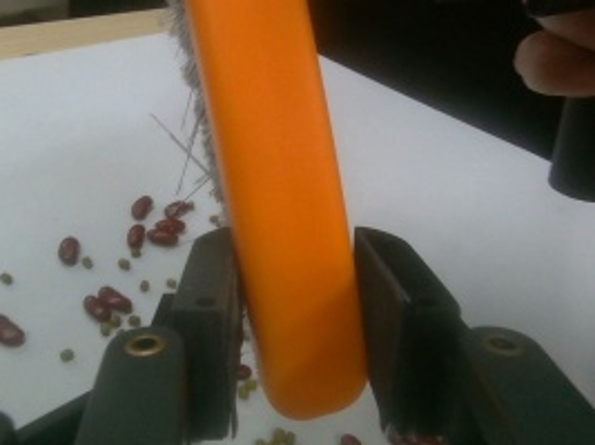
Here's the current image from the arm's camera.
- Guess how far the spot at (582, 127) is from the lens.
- 0.14 meters
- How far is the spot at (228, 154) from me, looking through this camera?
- 0.08 meters
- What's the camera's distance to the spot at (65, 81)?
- 0.35 meters
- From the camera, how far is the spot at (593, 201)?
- 0.15 meters
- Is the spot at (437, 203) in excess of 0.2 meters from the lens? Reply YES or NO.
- YES
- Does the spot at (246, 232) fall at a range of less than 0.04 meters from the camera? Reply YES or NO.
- NO
